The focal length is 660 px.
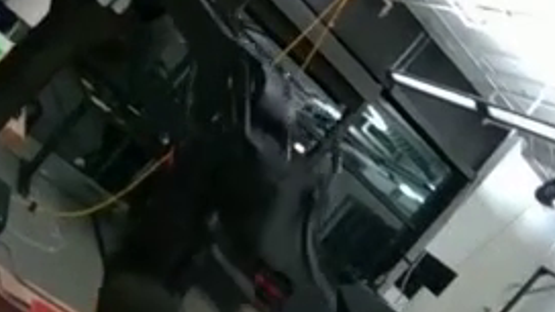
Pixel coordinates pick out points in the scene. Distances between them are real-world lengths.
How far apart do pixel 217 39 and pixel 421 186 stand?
4.52m

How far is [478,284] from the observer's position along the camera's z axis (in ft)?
14.68

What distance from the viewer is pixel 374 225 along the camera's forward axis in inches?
192.96

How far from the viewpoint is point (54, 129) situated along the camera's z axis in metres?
3.95

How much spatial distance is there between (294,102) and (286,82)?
0.02 metres

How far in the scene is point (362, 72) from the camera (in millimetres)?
4802

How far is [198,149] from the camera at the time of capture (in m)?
0.51

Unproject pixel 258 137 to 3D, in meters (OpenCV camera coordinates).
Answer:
(-0.014, -0.013, 0.493)

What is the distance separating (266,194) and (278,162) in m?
0.03

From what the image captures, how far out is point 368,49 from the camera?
4.78 m

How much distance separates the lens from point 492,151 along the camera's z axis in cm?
497.4

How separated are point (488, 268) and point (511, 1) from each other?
179.0 centimetres

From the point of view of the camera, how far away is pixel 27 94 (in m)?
0.70

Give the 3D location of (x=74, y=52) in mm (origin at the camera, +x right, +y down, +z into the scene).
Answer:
(-210, -107, 702)

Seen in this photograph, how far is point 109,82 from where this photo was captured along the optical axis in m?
3.92

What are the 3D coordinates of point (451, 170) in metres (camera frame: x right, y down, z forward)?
(1.294, 0.111, 4.933)
